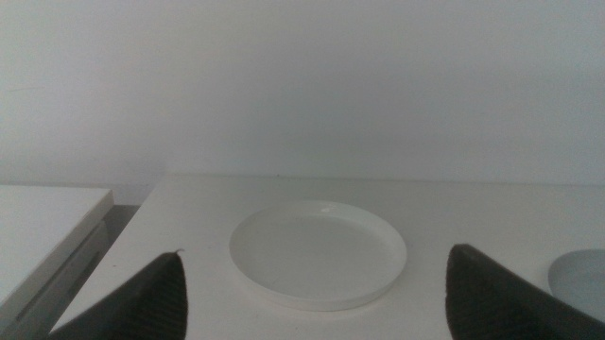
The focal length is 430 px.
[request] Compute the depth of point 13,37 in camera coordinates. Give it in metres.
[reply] 0.57 m
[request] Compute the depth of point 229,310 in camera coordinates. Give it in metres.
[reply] 0.39 m
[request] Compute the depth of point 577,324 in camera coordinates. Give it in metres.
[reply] 0.08 m
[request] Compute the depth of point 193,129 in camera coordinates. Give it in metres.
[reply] 0.63 m
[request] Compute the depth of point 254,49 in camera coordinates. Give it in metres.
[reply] 0.58 m
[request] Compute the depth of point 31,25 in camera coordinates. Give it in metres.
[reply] 0.57 m
